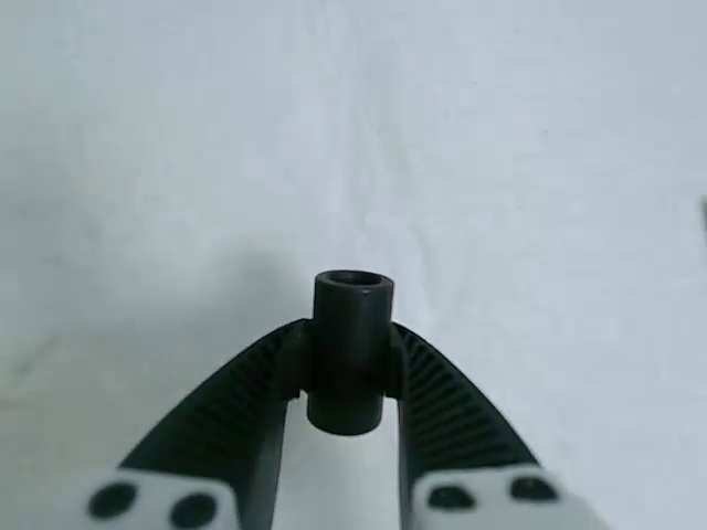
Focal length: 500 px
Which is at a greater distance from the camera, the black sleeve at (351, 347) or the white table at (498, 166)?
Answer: white table
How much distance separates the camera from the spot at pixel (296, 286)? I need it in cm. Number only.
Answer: 17.5
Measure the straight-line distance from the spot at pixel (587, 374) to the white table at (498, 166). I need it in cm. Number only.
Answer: 7.9
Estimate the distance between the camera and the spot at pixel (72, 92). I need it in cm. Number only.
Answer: 18.4
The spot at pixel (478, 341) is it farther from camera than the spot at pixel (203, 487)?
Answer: Yes
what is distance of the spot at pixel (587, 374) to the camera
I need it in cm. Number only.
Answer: 17.0
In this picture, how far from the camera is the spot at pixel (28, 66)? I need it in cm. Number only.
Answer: 18.4
